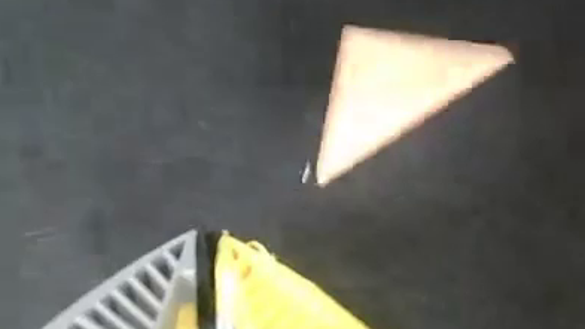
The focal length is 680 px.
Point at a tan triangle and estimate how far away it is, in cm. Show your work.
Location: (399, 93)
Edge pixels: (347, 25), (413, 126)
Size in the image = √((413 − 347)² + (126 − 25)²) = 121 px
Real size ≈ 2.7 cm
Distance from the camera = focal length × real size ÷ size in the image = 680 × 2.7 ÷ 121 = 15.2 cm
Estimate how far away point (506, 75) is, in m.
0.142
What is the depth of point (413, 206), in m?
0.155
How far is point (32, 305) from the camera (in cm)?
16.5
